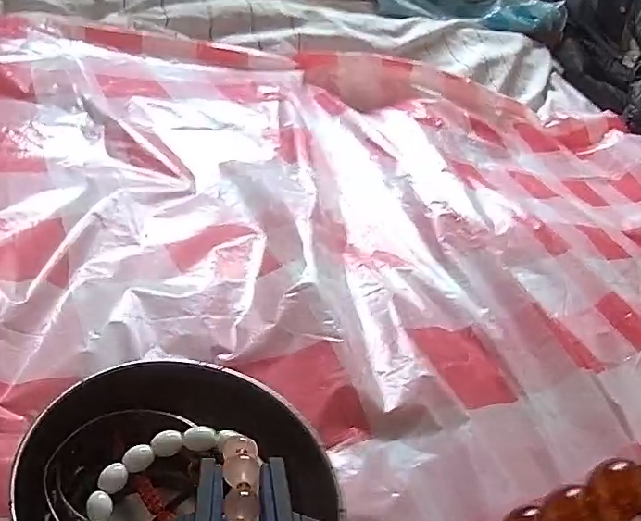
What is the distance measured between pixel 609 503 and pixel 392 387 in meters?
0.176

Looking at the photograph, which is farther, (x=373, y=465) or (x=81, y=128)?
(x=81, y=128)

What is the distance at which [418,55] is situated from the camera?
2.528 feet

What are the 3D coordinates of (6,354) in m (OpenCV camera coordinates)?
(-0.122, 0.035, 0.197)

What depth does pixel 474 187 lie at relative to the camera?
1.718 feet

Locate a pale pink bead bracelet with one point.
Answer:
(242, 463)

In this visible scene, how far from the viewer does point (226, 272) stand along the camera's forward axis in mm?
294

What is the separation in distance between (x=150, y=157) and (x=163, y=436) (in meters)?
0.246

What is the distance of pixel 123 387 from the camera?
0.174 meters

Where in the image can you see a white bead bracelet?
[135, 463]

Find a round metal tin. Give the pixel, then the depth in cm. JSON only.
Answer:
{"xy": [32, 468], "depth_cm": 14.1}

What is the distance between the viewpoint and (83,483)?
0.534 ft

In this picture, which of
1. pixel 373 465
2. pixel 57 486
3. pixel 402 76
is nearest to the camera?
pixel 57 486

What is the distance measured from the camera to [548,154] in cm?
72.1

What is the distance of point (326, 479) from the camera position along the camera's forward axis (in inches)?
6.56

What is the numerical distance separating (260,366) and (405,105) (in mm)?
448

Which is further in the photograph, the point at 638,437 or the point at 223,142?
the point at 223,142

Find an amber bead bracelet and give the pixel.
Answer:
[561,518]

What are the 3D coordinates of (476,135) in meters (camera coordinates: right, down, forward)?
(0.186, -0.149, 0.648)

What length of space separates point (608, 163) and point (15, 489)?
837 millimetres

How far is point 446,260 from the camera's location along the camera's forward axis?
0.380 metres
